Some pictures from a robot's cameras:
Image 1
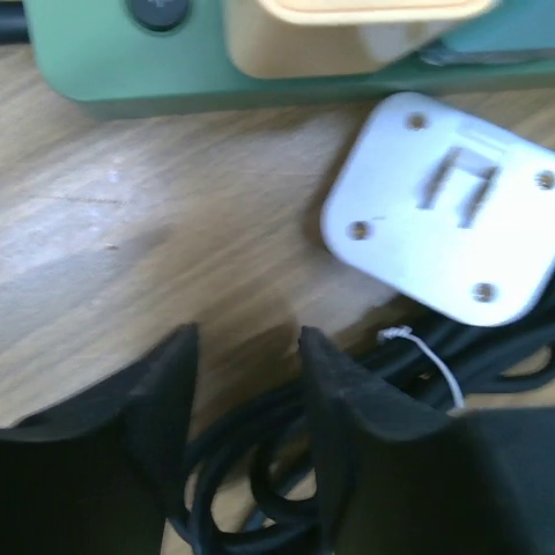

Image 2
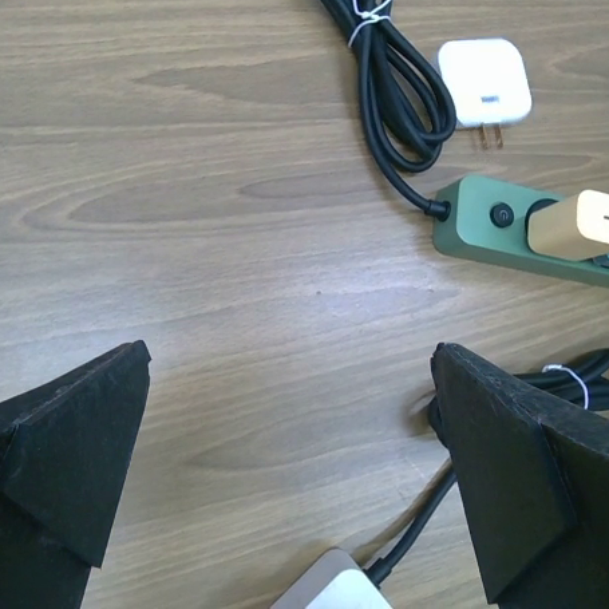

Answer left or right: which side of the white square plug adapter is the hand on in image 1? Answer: Left
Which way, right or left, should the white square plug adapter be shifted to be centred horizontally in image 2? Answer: Left
